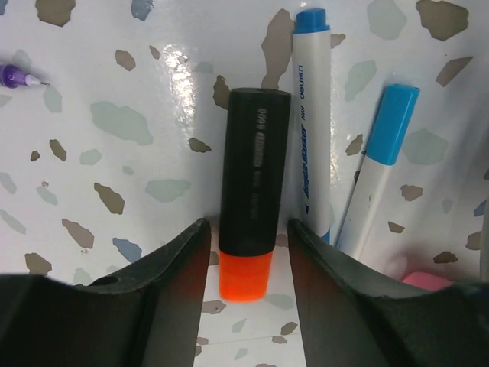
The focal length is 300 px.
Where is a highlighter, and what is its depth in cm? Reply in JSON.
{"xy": [258, 112], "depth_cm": 11.1}
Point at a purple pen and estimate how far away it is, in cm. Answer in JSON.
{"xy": [12, 76], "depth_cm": 11.4}
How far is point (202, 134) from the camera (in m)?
0.130
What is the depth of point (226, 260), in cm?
14.2
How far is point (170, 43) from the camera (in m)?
0.113
